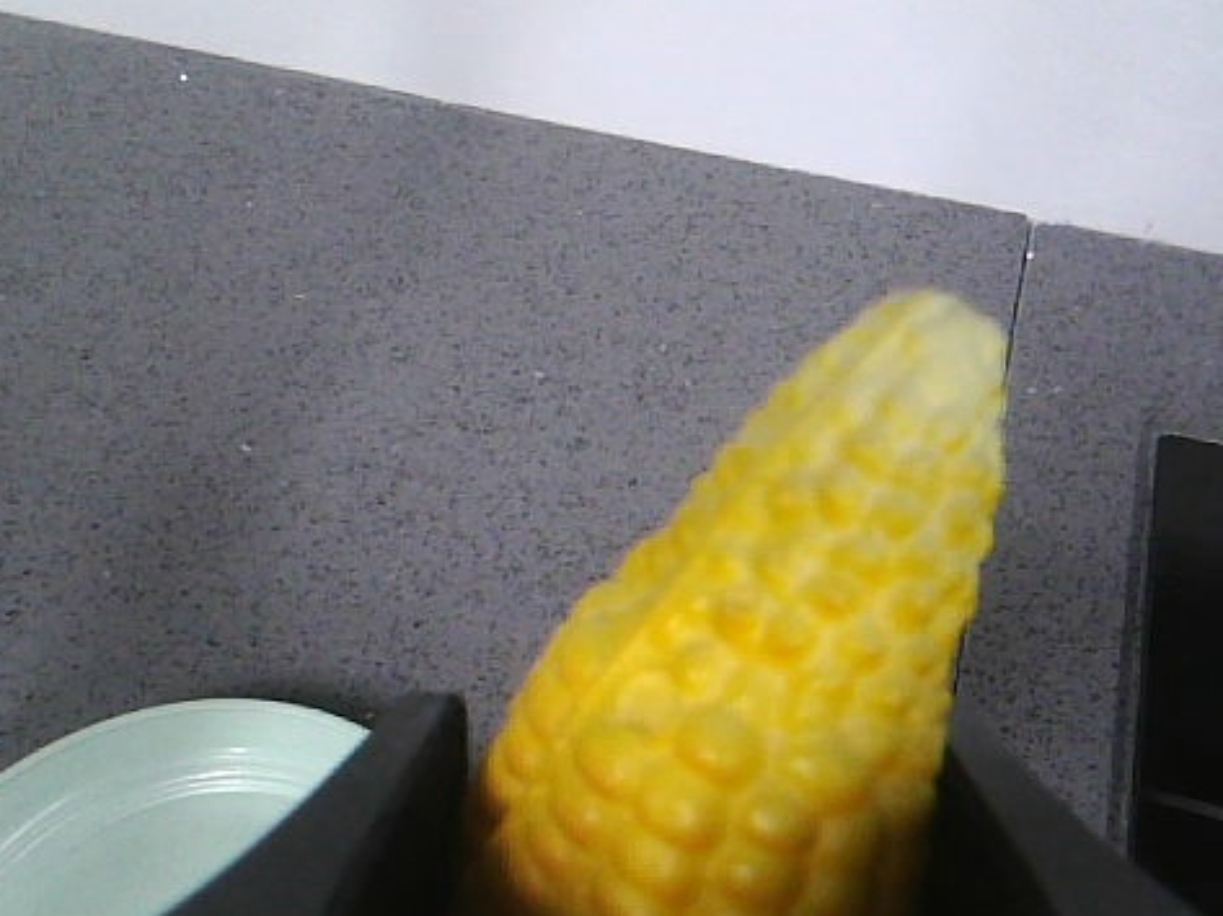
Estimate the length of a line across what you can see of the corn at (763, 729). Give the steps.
Physical size: about 3.5 cm
Edges: (526, 680), (936, 766)
Size in the image = sqrt((936 - 526)^2 + (766 - 680)^2) = 419 px
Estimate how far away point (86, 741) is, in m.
0.40
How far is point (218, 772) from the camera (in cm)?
40.8
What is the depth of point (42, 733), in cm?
42.9
